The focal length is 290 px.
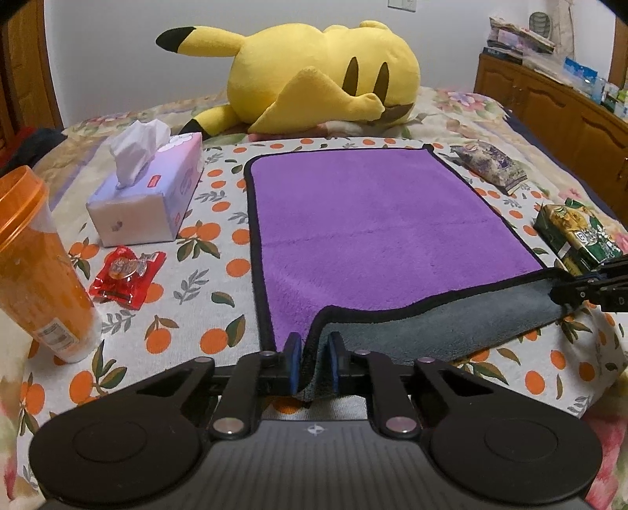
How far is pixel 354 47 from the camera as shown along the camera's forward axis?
43.1cm

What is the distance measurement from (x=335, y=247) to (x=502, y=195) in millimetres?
294

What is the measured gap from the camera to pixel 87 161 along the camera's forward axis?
416 millimetres

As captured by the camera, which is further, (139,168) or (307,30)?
(307,30)

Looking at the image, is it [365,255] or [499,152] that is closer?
[365,255]

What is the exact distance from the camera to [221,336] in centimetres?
19.3

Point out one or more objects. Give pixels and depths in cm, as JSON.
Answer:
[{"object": "Pikachu plush", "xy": [314, 75], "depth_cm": 36.7}, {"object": "orange-print cloth", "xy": [165, 314], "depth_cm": 20.2}]

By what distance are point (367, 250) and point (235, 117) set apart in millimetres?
448

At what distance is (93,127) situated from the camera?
0.53 m

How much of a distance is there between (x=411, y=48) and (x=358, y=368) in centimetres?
183.6

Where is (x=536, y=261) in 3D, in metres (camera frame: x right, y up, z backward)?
(0.245, 0.012, -0.259)

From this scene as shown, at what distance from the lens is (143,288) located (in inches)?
8.57

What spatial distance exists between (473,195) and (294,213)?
242 mm

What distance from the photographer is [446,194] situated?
0.33 metres

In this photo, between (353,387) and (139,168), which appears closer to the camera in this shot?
(353,387)

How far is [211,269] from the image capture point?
237 millimetres

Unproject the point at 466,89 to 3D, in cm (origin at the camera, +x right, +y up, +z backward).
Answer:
(98.3, 120.6, -146.8)

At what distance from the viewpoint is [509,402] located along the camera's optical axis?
0.06m
